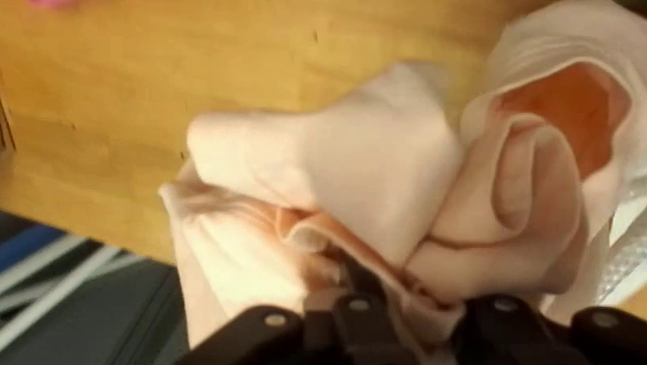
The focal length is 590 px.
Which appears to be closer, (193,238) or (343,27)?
(193,238)

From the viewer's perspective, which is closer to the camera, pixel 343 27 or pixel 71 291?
pixel 343 27

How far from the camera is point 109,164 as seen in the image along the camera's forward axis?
646 millimetres

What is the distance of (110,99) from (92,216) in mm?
173

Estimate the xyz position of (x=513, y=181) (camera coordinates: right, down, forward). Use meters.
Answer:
(0.044, 0.000, 0.140)

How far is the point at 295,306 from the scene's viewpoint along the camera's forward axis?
0.490 ft

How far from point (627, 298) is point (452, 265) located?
1.482ft

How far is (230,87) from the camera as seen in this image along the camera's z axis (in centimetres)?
54.0

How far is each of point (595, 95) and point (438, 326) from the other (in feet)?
0.264

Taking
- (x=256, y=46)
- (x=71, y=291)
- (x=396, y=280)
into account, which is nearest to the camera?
(x=396, y=280)

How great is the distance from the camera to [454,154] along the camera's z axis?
140 millimetres

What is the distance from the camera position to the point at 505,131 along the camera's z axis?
0.143m

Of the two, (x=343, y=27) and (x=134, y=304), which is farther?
(x=134, y=304)

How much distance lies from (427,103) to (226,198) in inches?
2.41

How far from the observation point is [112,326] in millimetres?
1238

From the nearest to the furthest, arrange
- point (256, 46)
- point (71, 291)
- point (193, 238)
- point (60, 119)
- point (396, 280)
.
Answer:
1. point (396, 280)
2. point (193, 238)
3. point (256, 46)
4. point (60, 119)
5. point (71, 291)

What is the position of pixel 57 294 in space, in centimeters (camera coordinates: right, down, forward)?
(-55.6, 23.4, 119.3)

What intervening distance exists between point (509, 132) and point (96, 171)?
59.9cm

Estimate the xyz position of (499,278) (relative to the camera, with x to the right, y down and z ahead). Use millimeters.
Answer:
(40, 22, 135)

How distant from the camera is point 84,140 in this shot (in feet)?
2.102

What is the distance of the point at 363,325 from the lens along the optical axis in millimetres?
119

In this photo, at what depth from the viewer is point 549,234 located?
0.458 feet

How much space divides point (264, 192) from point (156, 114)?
468 millimetres
